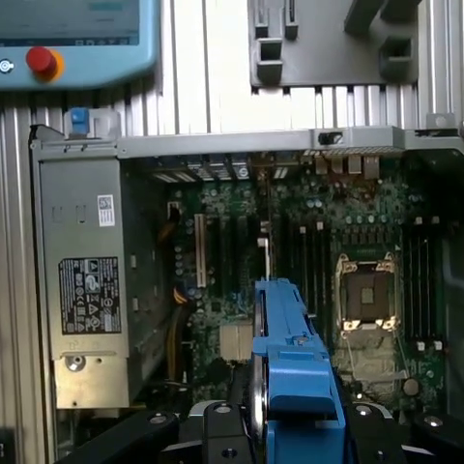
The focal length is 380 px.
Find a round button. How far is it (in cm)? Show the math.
Position in the image: (42, 62)
Edges: (36, 73), (48, 49)
Span in pixels = sqrt((48 - 36)^2 + (73 - 49)^2) = 27 px
Physical span ≈ 2.9 cm
Depth = focal length * physical span / span in pixels = 380 * 2.9 / 27 = 40.8 cm
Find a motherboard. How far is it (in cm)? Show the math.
Position in the image: (348, 229)
Edges: (174, 284), (441, 284)
Span in pixels = 441 - 174 = 267 px
Physical span ≈ 32.1 cm
Depth = focal length * physical span / span in pixels = 380 * 32.1 / 267 = 45.7 cm
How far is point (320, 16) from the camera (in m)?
0.46
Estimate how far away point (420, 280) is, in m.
0.45
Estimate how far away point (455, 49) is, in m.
0.47
